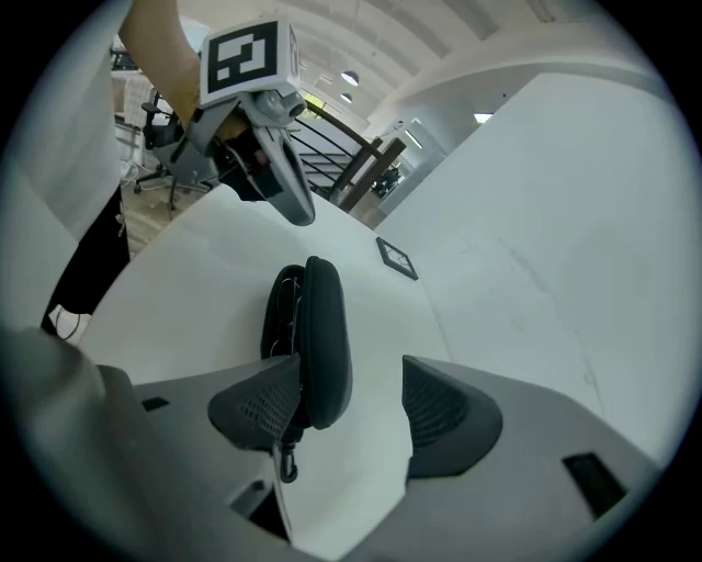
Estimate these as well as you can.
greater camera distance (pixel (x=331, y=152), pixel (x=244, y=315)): Pixel (x=331, y=152).
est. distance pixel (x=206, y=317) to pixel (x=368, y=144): 2.08 m.
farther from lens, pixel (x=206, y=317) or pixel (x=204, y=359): Pixel (x=206, y=317).
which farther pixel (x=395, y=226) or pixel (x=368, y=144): Pixel (x=368, y=144).
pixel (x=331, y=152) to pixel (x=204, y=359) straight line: 3.26 m.
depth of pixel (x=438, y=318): 0.45 m.
